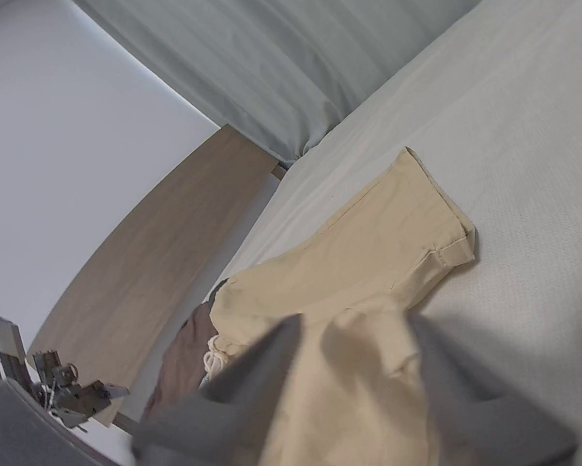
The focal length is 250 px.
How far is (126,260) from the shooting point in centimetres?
98.1

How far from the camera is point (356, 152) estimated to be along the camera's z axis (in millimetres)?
539

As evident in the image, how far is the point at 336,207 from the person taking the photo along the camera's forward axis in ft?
1.429

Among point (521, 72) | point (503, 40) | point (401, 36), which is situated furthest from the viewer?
point (401, 36)

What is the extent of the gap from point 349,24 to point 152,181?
1.144m

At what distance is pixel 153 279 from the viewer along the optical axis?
1.003 meters

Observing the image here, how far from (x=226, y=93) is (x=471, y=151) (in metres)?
1.378

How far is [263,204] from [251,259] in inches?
24.41

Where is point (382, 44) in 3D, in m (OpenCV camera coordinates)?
(0.333, -0.736, 0.764)

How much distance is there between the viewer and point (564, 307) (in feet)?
0.238

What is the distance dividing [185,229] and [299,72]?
86.6 centimetres

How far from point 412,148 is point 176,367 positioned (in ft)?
2.109

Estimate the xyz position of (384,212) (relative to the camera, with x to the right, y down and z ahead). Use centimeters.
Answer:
(10.7, -2.2, 27.6)

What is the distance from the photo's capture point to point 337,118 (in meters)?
1.102

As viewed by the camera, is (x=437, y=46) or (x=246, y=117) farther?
(x=246, y=117)

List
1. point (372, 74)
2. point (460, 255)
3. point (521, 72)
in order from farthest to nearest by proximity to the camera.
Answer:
point (372, 74), point (521, 72), point (460, 255)

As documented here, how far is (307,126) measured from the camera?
122.5 centimetres

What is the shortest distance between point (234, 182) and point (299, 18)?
844 mm

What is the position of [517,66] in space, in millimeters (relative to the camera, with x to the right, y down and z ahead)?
(263, -191, 174)

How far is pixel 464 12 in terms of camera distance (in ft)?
1.707

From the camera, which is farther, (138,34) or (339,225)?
(138,34)

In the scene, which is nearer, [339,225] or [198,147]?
[339,225]

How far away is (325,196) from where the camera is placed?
21.06 inches
